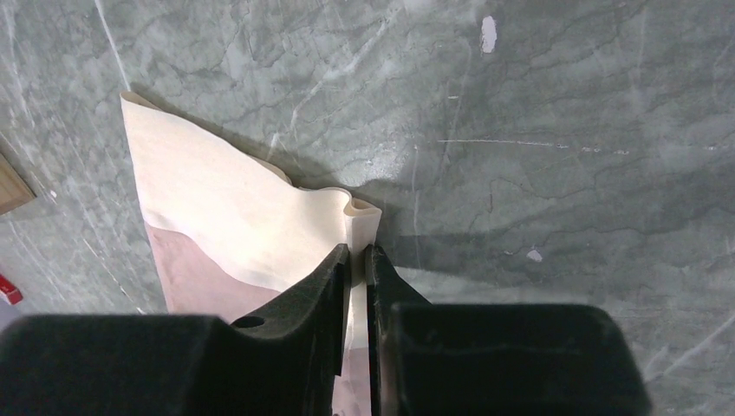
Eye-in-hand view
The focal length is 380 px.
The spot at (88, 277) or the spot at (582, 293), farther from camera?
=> the spot at (88, 277)
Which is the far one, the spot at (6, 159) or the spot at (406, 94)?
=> the spot at (6, 159)
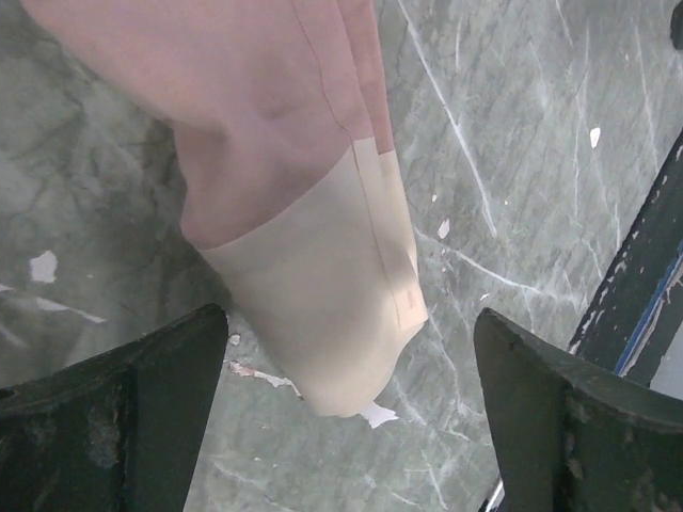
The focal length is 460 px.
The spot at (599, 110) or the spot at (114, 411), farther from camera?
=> the spot at (599, 110)
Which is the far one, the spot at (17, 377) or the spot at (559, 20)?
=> the spot at (559, 20)
